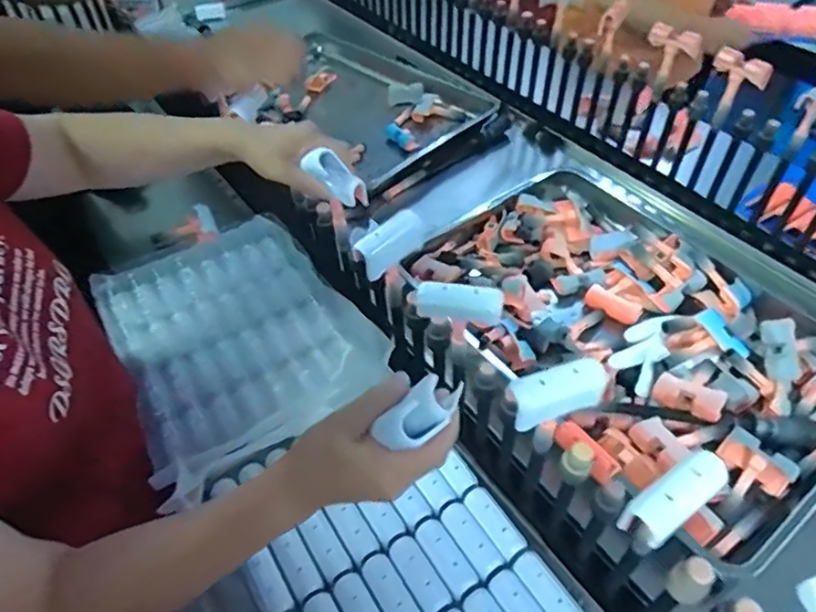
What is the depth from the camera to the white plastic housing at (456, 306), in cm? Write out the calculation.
Edge pixels: (410, 297), (502, 309)
Real span parallel to the image plane ~ 8.4 cm
Span in pixels = sqrt((502 - 410)**2 + (309 - 297)**2) = 93 px
Focal length ~ 580 px
Depth = focal length * real span / span in pixels = 580 * 8.4 / 93 = 52.4 cm
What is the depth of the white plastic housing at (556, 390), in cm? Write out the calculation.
Edge pixels: (516, 406), (608, 377)
Real span parallel to the image plane ~ 7.7 cm
Span in pixels = sqrt((608 - 516)**2 + (406 - 377)**2) = 96 px
Depth = focal length * real span / span in pixels = 580 * 7.7 / 96 = 46.5 cm
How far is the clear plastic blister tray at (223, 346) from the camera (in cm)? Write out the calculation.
Edge pixels: (147, 438), (391, 346)
Real span parallel to the image plane ~ 34.2 cm
Span in pixels = sqrt((391 - 147)**2 + (438 - 346)**2) = 261 px
Depth = focal length * real span / span in pixels = 580 * 34.2 / 261 = 76.0 cm
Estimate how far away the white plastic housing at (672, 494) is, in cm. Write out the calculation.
Edge pixels: (625, 530), (710, 451)
Real span parallel to the image plane ~ 8.0 cm
Span in pixels = sqrt((710 - 625)**2 + (530 - 451)**2) = 116 px
Depth = focal length * real span / span in pixels = 580 * 8.0 / 116 = 40.0 cm
